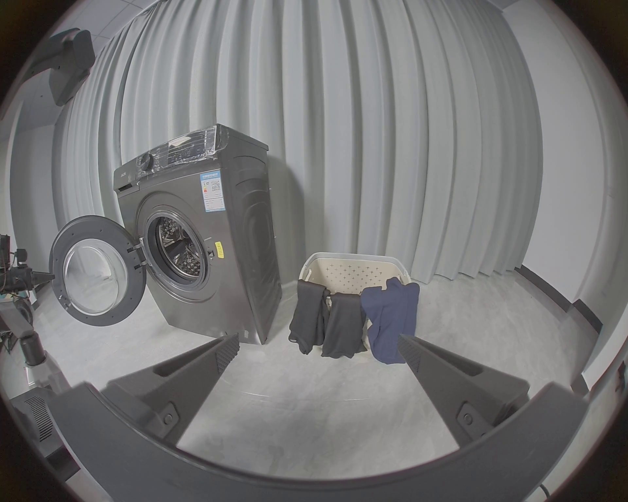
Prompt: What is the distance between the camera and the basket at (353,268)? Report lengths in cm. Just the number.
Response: 74.3

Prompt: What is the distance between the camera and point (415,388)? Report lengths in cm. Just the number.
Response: 45.9

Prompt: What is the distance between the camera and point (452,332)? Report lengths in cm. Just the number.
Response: 66.0

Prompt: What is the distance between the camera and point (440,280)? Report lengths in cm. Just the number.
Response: 108.4

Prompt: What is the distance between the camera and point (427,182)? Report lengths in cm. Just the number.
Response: 84.6

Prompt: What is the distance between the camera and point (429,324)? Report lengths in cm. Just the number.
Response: 73.7

